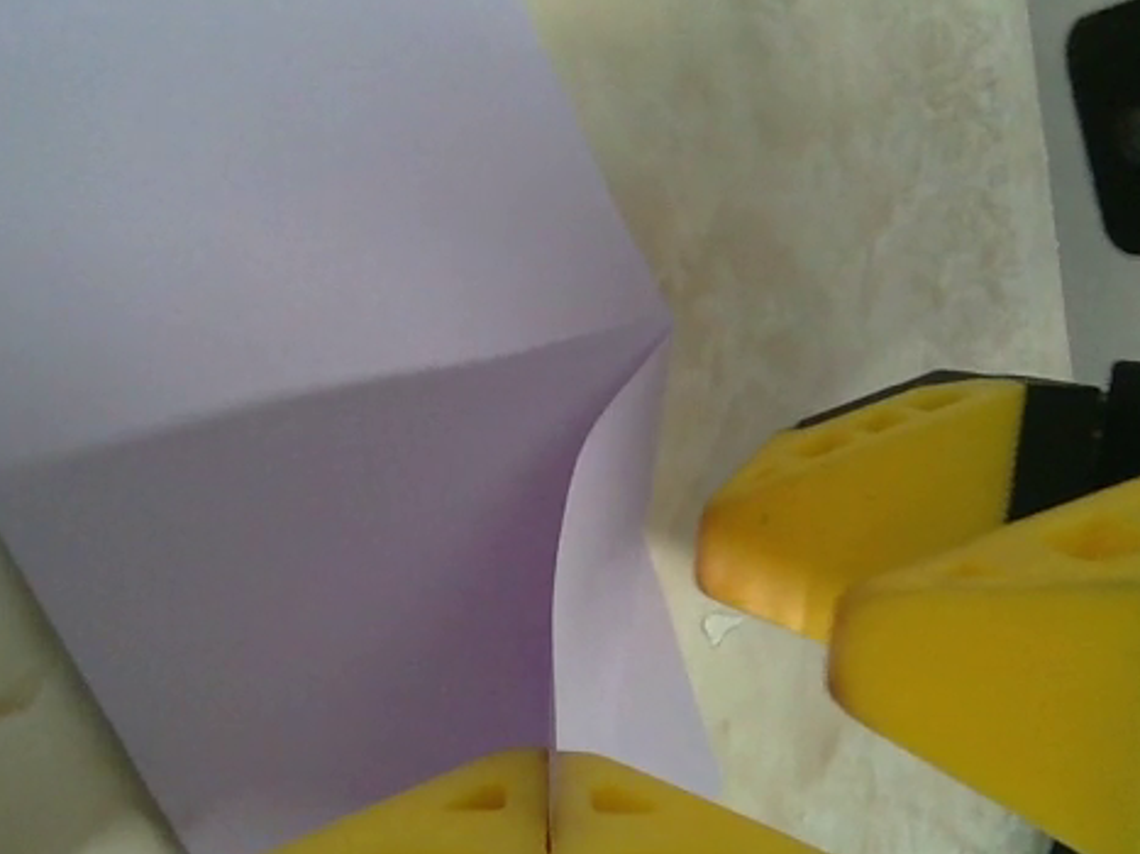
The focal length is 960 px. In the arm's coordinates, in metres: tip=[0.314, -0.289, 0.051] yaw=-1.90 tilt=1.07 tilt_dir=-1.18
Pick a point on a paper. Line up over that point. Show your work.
Paper: at (264, 223)
Going straight down, the gripper lands at: (307, 765)
Gap right in the image ≈ -0.011 m
Gap up in the image ≈ 0.064 m
Image right, in the arm's axes = (cos(yaw), sin(yaw)) = (cos(-1.90), sin(-1.90)) = (-0.323, -0.946)
Image up, in the arm's axes = (-sin(yaw), cos(yaw)) = (0.946, -0.323)
Move = gap right × image right + gap up × image up = -0.011 × (-0.323, -0.946) + 0.064 × (0.946, -0.323) = (0.064, -0.010) m
New position = tip + move = (0.314, -0.289) + (0.064, -0.010) = (0.378, -0.299) m
Length of the move = √(0.064² + (-0.010)²) = 0.065 m
Lined up already (within 0.02 m)? 0.065 ≥ 0.02, so no
